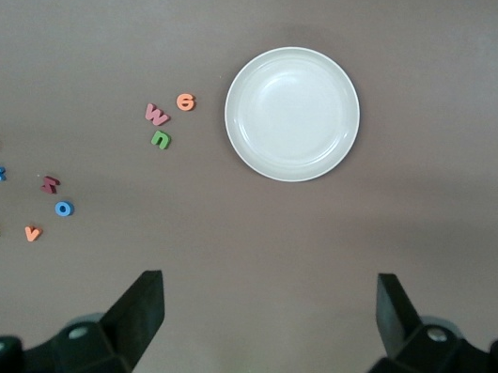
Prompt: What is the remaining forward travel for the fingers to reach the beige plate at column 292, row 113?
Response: Approx. 403 mm.

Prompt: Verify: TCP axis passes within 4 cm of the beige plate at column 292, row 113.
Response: nope

